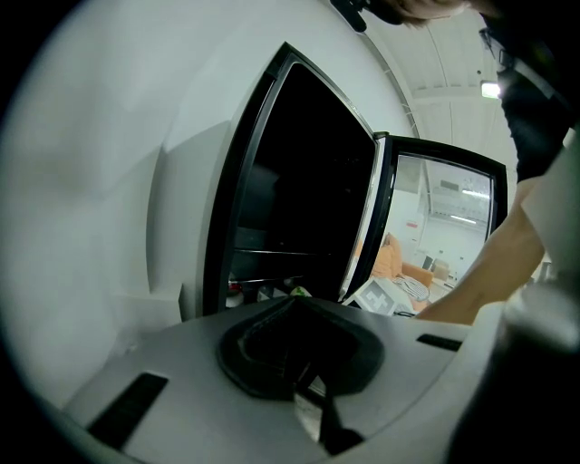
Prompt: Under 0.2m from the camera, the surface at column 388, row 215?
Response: no

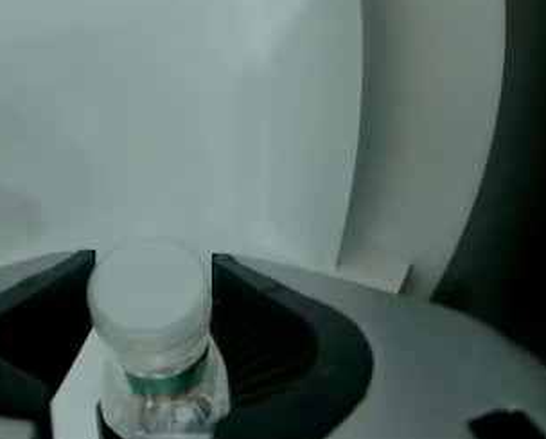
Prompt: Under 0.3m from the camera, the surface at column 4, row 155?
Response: yes

